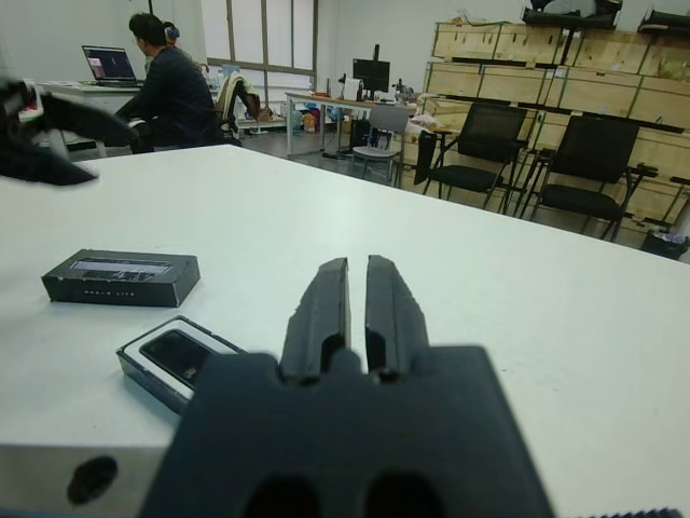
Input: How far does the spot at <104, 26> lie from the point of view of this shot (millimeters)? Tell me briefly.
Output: The distance from the camera to the spot at <104, 26> is 2888 mm.
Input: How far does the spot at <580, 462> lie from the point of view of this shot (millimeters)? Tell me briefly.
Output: The distance from the camera to the spot at <580, 462> is 200 mm.
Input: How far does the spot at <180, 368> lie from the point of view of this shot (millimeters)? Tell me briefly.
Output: The distance from the camera to the spot at <180, 368> is 209 mm.
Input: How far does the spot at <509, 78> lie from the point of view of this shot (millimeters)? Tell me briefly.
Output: The distance from the camera to the spot at <509, 78> is 2672 mm.
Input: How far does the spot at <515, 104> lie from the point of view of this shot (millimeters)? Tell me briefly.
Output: The distance from the camera to the spot at <515, 104> is 2690 mm.
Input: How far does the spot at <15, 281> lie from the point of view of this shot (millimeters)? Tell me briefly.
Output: The distance from the camera to the spot at <15, 281> is 301 mm.
